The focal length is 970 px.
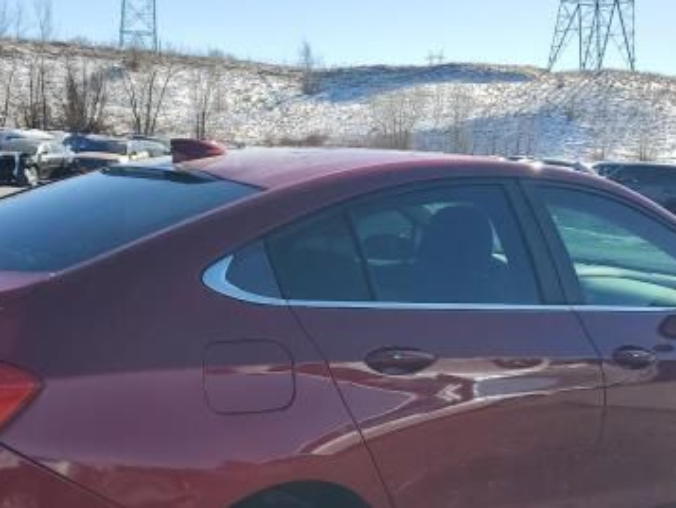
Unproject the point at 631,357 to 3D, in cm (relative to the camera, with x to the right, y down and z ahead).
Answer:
(99, 35, 331)

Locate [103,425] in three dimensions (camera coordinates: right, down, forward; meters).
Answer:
(-0.54, 0.39, 2.17)

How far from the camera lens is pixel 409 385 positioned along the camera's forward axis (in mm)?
2676

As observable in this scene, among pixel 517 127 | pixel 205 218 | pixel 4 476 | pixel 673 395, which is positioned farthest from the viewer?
pixel 517 127

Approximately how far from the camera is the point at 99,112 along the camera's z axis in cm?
5461

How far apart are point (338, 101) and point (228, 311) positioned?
6216 cm

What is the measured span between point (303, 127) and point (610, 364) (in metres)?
56.7

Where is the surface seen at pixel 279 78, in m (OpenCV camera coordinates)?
(-4.05, -11.92, 67.02)

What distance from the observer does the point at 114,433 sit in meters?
2.17

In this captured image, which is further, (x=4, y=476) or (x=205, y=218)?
(x=205, y=218)

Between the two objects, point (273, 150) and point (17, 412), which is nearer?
point (17, 412)

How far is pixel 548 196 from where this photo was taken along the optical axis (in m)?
3.40

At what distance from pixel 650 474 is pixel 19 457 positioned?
2.29m

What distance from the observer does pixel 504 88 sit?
62.2 metres

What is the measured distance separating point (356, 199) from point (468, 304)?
0.47 m

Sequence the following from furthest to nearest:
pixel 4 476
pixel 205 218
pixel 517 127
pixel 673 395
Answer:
pixel 517 127
pixel 673 395
pixel 205 218
pixel 4 476

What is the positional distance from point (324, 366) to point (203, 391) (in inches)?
14.2

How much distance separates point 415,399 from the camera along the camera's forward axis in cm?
268

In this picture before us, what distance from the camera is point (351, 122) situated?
196 feet

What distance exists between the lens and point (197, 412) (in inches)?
89.9

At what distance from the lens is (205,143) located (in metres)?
3.54

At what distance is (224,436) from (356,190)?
3.07 ft

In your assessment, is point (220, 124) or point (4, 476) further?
point (220, 124)
